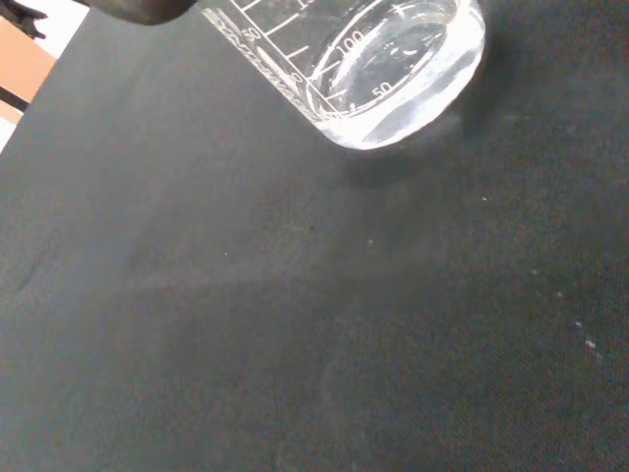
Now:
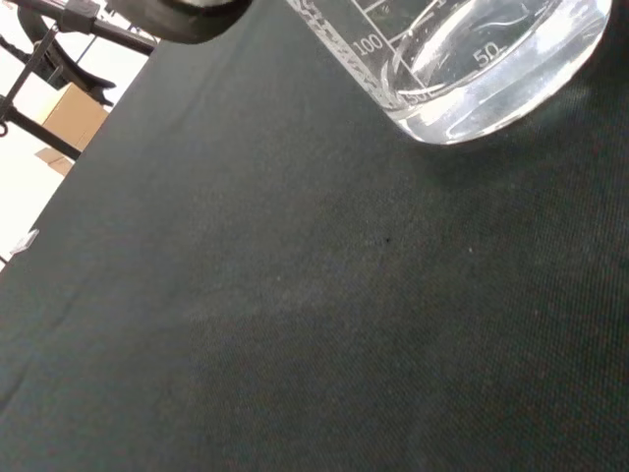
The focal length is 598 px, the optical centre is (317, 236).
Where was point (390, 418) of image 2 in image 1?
[309, 368]
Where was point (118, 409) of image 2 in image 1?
[93, 361]
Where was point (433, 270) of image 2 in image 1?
[344, 256]
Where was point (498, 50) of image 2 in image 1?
[391, 88]
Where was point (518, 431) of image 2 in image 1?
[391, 376]
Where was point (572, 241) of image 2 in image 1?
[437, 240]
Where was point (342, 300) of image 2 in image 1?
[276, 276]
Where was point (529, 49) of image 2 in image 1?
[413, 87]
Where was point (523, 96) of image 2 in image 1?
[413, 119]
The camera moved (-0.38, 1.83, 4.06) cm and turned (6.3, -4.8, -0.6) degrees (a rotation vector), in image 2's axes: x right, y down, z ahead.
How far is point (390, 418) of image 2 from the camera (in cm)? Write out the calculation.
Match in image 1: (309, 368)
Lens distortion: small
Without the rotation = (309, 368) rotated by (-6.3, 4.8, 0.6) degrees = (358, 440)
Shift in x = 358 - 390 = -32 px
Pixels from centre = 358 - 317 = 41 px
Depth = (focal length · move right - pixels from centre · move ahead) / shift = (598 · (-0.38) - 41 · 4.06) / (-32) = (-227.24 - 166.46) / (-32) = -393.7 / (-32) = 12.3 cm
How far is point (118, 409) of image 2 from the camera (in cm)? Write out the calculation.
Match in image 1: (93, 361)
Lens distortion: small
Without the rotation = (93, 361) rotated by (-6.3, 4.8, 0.6) degrees = (141, 425)
Shift in x = 141 - 118 = 23 px
Pixels from centre = 141 - 317 = -176 px
Depth = (focal length · move right - pixels from centre · move ahead) / shift = (598 · (-0.38) - (-176) · 4.06) / 23 = (-227.24 - (-714.56)) / 23 = 487.32 / 23 = 21.2 cm
